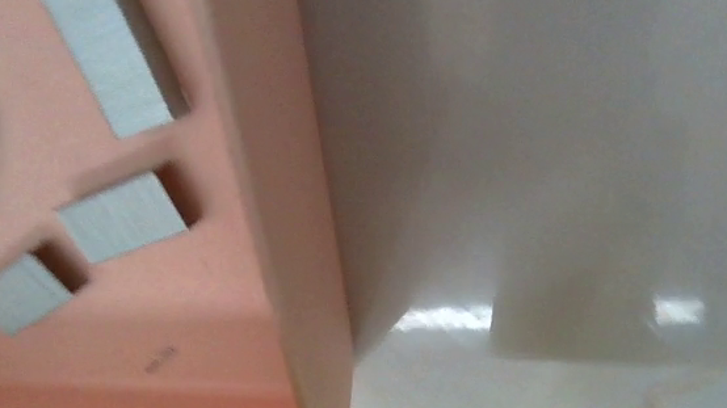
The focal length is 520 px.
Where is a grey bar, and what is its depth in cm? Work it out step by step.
Position in the image: (95, 8)
Edges: (80, 67), (152, 28)
Apparent size = √((152 − 80)² + (67 − 28)²) = 82 px
Real size ≈ 1.3 cm
Depth = focal length × real size / apparent size = 520 × 1.3 / 82 = 8.2 cm
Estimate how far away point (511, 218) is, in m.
0.087
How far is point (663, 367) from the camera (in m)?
0.093
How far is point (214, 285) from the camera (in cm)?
10.5
